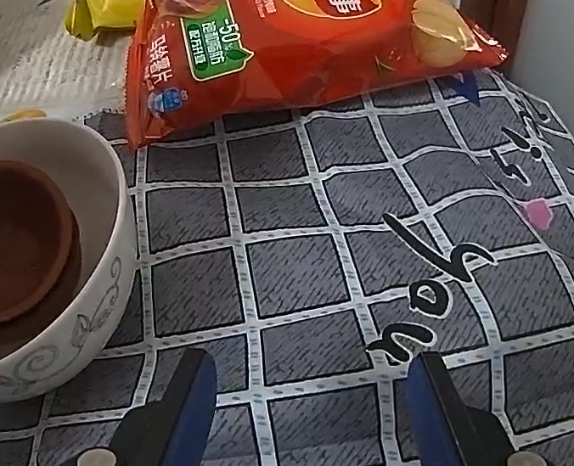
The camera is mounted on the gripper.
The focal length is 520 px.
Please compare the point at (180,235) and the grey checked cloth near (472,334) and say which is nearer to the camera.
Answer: the grey checked cloth near (472,334)
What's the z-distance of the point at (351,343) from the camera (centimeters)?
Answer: approximately 19 centimeters
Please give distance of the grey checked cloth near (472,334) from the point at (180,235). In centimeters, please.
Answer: approximately 13 centimeters
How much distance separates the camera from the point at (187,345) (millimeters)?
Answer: approximately 204 millimeters
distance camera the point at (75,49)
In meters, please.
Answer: approximately 0.35 meters
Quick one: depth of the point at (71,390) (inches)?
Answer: approximately 7 inches
